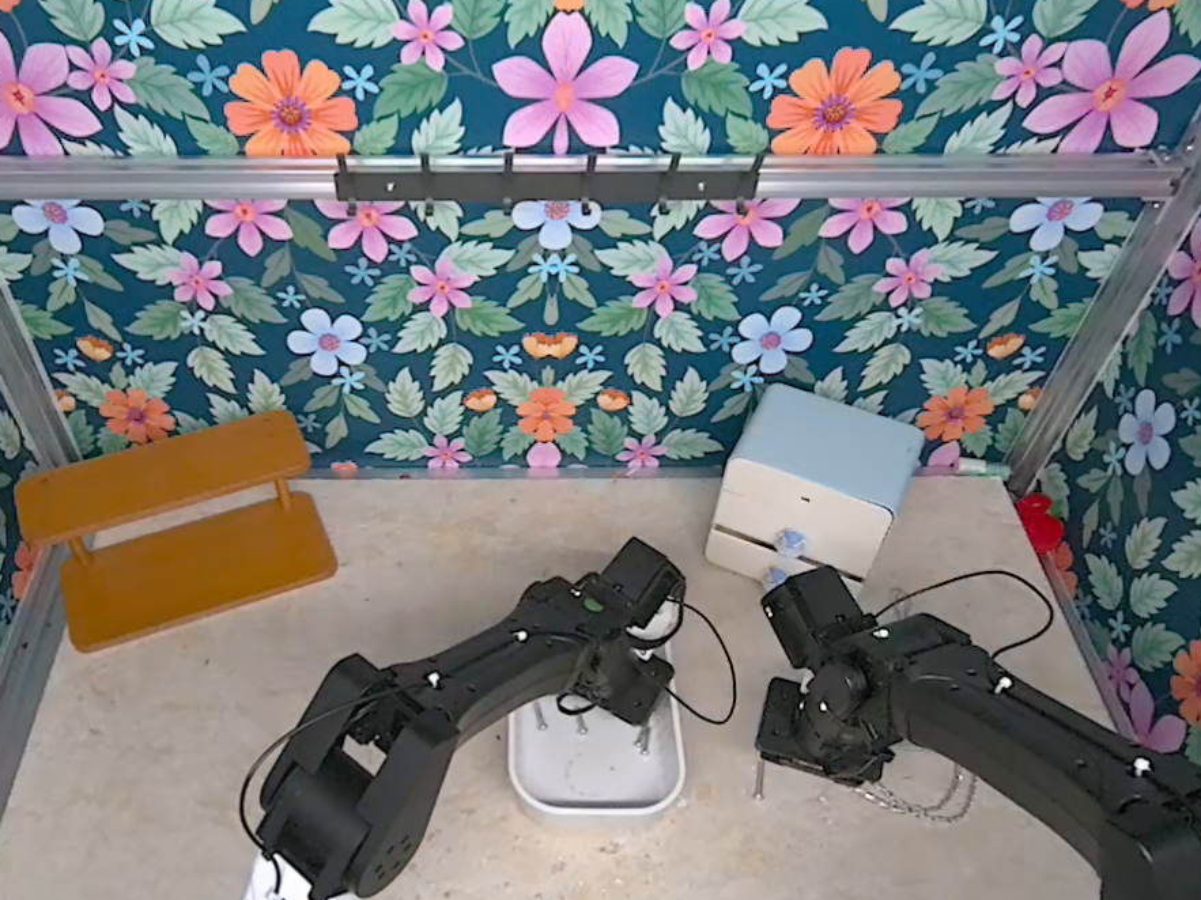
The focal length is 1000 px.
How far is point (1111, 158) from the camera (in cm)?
94.5
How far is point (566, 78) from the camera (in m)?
0.892
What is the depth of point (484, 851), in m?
0.920
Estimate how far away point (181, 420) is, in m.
1.205
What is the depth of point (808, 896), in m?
0.897
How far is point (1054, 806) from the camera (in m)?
0.539
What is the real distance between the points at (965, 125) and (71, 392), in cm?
99.1
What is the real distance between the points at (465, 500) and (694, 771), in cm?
43.0
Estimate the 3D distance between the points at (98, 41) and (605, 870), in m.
0.858
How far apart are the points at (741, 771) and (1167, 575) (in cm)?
48.1
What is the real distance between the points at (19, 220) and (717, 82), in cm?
69.4
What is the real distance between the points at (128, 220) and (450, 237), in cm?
32.4
